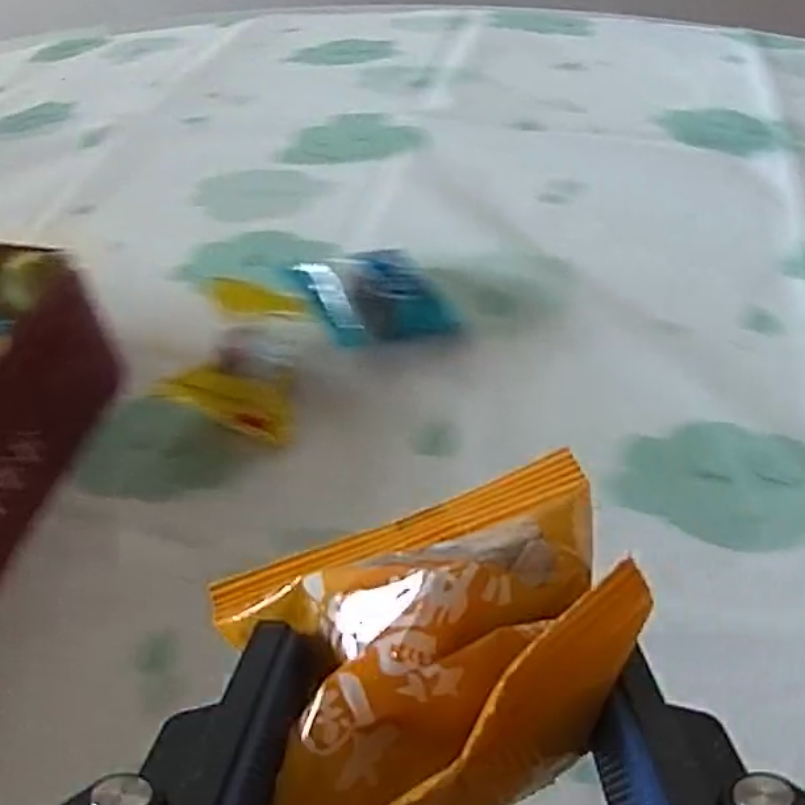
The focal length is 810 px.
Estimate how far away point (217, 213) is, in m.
0.334
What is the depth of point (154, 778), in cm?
7.7
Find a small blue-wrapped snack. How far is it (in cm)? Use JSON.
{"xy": [370, 297], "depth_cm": 25.3}
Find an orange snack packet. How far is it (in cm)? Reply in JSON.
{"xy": [471, 635], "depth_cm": 10.0}
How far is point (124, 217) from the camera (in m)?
0.340
